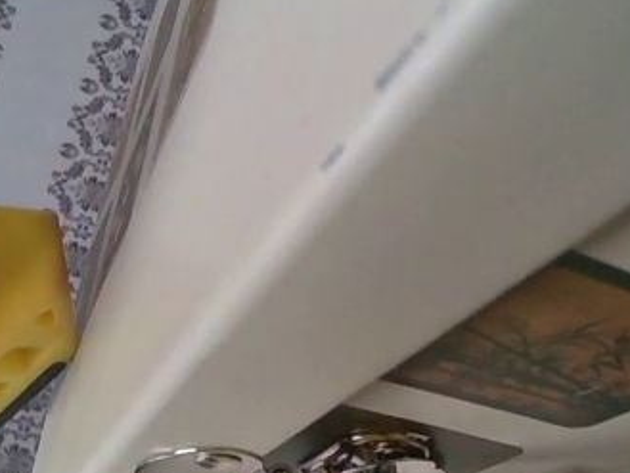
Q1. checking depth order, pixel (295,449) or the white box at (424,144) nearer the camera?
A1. The white box at (424,144).

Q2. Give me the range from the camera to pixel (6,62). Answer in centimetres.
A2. 67.8 cm.

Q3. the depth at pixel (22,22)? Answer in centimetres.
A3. 68.6 cm.

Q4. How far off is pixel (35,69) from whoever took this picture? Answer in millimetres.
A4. 685 mm.

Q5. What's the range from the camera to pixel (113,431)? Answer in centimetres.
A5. 9.2 cm.

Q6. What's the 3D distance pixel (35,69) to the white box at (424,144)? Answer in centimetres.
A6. 69.8 cm.

